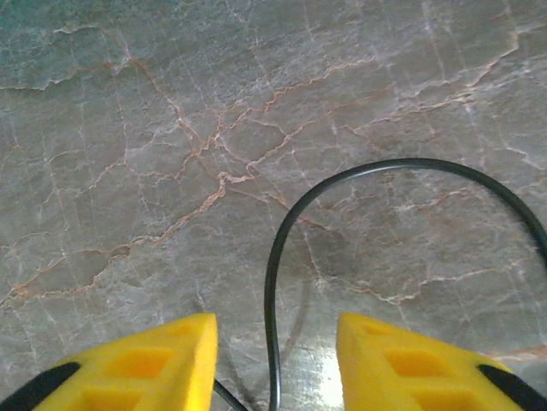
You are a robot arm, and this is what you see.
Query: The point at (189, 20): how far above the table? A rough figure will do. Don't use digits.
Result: zero inches
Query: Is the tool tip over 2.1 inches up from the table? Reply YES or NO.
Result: NO
